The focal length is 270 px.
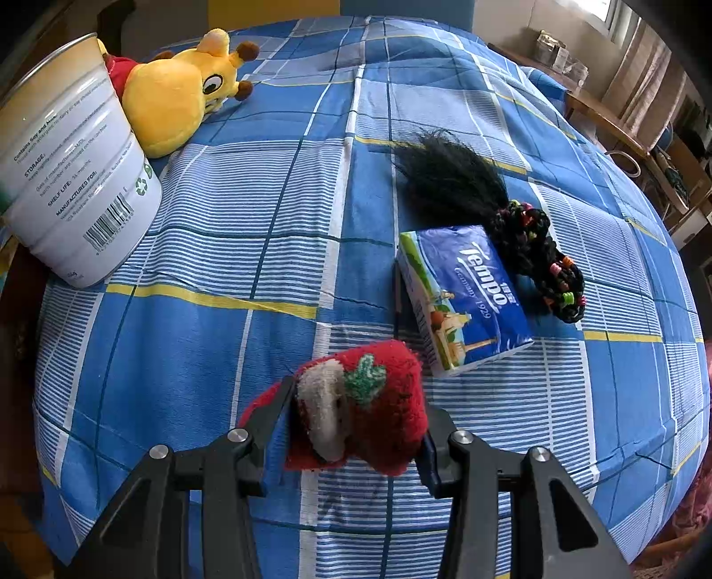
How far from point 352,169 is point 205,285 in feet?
0.422

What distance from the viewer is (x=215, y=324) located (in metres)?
0.133

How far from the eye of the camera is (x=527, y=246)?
4.94 inches

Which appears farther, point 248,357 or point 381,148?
point 381,148

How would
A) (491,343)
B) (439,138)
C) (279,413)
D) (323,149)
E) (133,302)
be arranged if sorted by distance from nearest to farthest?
(279,413), (491,343), (133,302), (439,138), (323,149)

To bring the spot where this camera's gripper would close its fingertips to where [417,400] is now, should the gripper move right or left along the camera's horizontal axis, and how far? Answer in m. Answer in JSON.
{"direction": "right", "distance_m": 0.019}

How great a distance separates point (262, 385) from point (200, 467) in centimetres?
6.0

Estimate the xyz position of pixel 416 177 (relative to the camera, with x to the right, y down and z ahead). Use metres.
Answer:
(0.047, -0.093, 0.171)

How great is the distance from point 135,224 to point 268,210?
0.103 metres

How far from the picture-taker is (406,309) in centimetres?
14.1

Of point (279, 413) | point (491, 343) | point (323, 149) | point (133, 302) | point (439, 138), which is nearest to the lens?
point (279, 413)

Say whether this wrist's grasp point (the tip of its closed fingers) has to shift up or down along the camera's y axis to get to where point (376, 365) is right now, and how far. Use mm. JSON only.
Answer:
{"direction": "up", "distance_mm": 20}

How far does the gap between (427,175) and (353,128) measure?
0.094 meters

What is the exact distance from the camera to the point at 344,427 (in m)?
0.086

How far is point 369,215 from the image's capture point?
16.5 cm

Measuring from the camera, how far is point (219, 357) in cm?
12.7

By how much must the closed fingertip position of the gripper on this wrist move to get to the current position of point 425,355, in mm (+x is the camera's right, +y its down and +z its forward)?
(37, -15, 2)

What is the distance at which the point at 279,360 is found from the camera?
12.9cm

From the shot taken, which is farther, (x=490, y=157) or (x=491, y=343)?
(x=490, y=157)

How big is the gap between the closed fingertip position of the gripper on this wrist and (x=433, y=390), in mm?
40

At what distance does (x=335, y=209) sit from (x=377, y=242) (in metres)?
0.036

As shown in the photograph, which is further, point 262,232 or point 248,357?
point 262,232

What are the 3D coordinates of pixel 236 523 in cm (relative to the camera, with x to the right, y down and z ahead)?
(-2.5, 4.7, 4.3)

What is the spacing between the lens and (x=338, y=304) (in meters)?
0.141

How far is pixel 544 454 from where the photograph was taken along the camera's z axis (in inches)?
2.38

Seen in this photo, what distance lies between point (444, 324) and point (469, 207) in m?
0.080

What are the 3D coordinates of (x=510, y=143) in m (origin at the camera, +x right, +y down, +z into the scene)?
(0.170, -0.177, 0.212)
